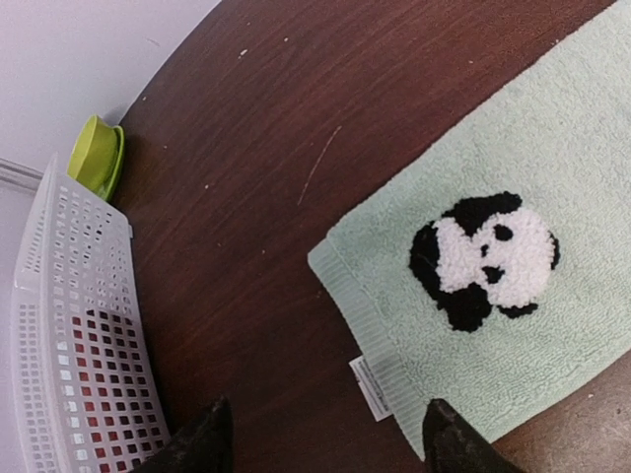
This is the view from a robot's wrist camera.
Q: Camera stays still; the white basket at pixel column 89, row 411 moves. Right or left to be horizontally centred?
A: right
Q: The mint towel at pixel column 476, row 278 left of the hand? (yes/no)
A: no
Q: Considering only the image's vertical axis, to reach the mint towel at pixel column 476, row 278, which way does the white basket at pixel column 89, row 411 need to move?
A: up
